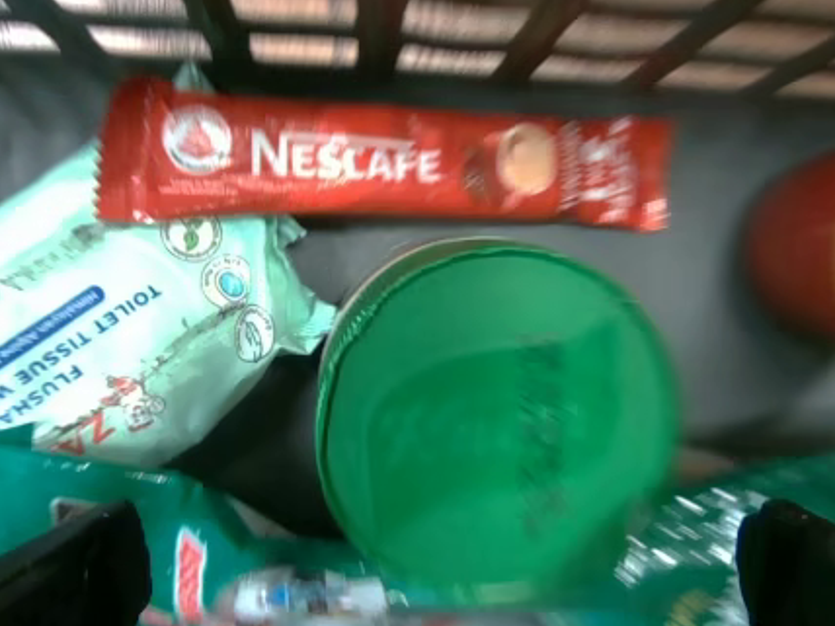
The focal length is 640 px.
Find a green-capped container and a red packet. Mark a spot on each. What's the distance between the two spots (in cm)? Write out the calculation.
Green-capped container: at (498, 398), depth ≈ 11.1 cm
Red packet: at (207, 155), depth ≈ 14.3 cm
Gap in the image plane ≈ 8.1 cm
Depth gap = 14.3 − 11.1 = 3.2 cm
Distance = √(gap in the image plane² + depth gap²) = √(8.1² + 3.2²) = 8.7 cm
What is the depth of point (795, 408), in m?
0.208
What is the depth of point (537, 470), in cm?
11.3
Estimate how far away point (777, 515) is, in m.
0.091
